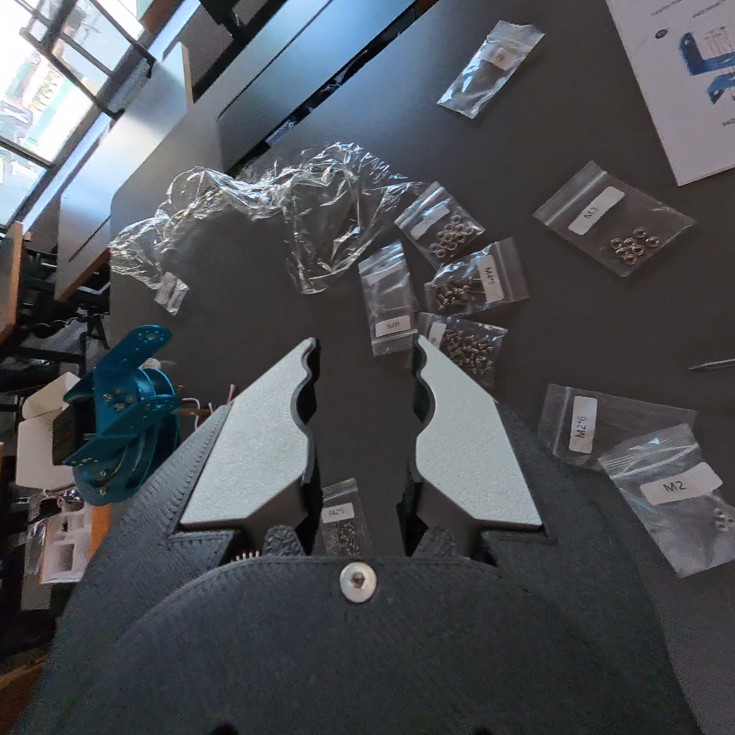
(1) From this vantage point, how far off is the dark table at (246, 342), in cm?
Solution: 30.7 centimeters
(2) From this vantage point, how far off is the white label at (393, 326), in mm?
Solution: 223 millimeters
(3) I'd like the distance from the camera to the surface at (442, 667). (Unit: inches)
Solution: 1.6 inches
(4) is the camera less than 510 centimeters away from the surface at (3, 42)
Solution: yes
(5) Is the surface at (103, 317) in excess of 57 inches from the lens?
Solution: yes
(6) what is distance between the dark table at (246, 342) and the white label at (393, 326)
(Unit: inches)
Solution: 6.4 inches
